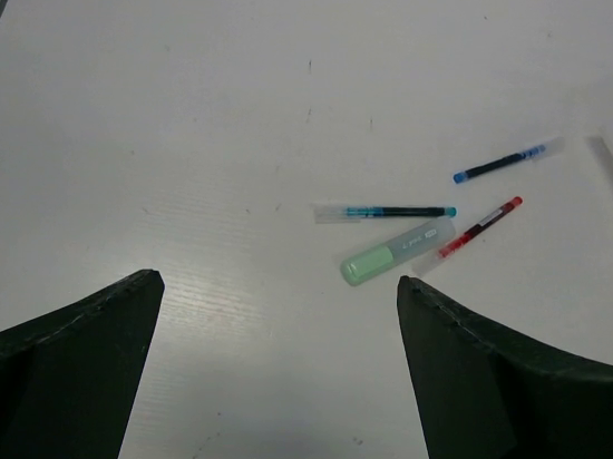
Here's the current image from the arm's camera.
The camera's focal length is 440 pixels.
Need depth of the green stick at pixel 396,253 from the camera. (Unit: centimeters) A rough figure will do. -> ~40 centimeters
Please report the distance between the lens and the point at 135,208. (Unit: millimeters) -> ~377 millimeters
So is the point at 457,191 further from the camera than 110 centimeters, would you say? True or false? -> False
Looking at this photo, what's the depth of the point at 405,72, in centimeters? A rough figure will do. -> ~47 centimeters
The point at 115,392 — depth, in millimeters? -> ~113 millimeters
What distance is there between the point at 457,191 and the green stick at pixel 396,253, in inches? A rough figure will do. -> ~4 inches
